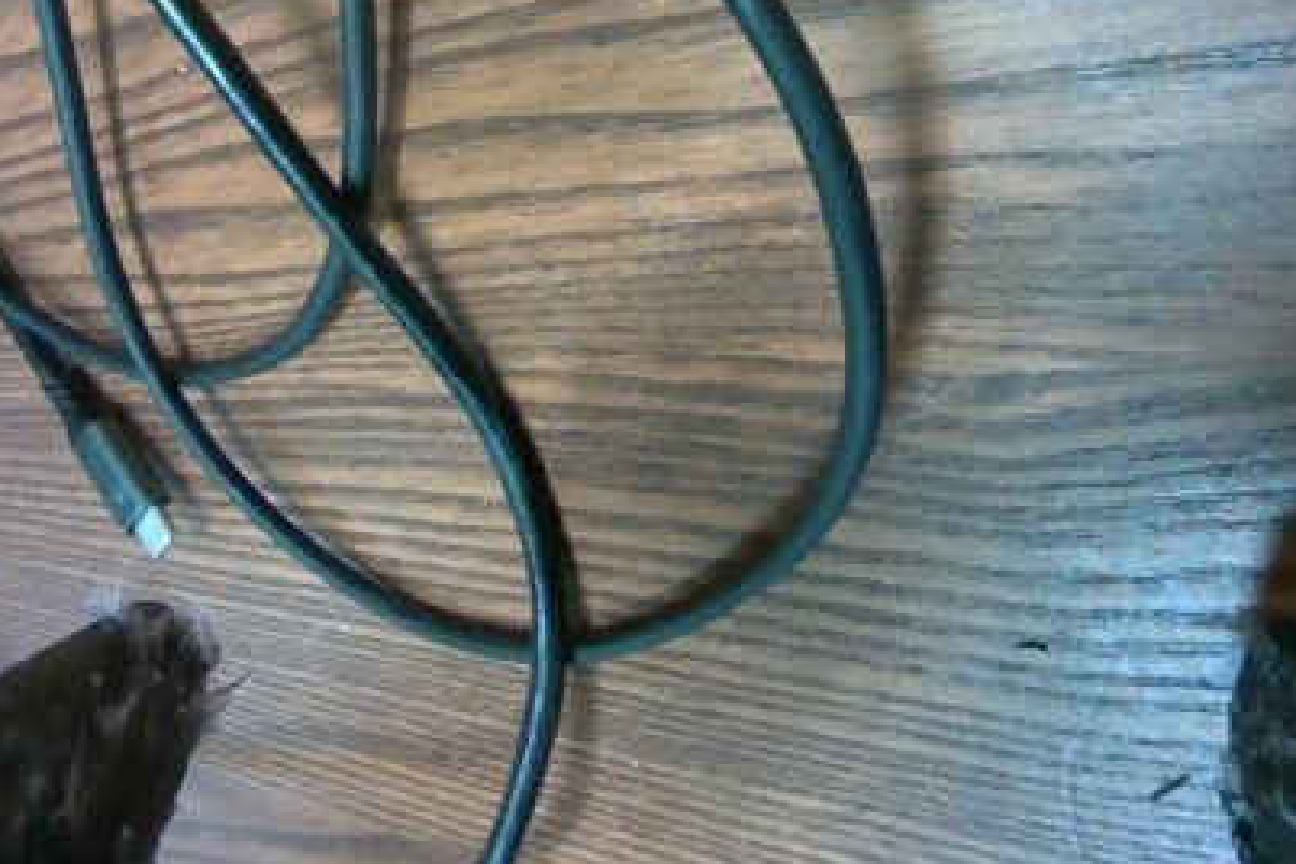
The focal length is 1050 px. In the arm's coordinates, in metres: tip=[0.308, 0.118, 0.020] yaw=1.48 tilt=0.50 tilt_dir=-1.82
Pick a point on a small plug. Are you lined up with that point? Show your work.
Small plug: pixel (108, 446)
Where the gripper would land: (849, 517)
Offset right in the image ≈ -0.150 m
Offset up in the image ≈ -0.032 m (measured in the arm's xy plane; from this camera angle, the point appears above the landing spot)
Image right, in the arm's axes = (cos(yaw), sin(yaw)) = (cos(1.48), sin(1.48)) = (0.091, 0.996)
Image up, in the arm's axes = (-sin(yaw), cos(yaw)) = (-0.996, 0.091)
Move = offset right · image right + offset up · image up = -0.150 · (0.091, 0.996) + (-0.032) · (-0.996, 0.091) = (0.018, -0.152) m
New position = tip + move = (0.308, 0.118) + (0.018, -0.152) = (0.326, -0.034) m
Length of the move = √(0.018² + (-0.152)²) = 0.153 m
Lined up (within 0.02 m)? 0.153 ≥ 0.02, so no
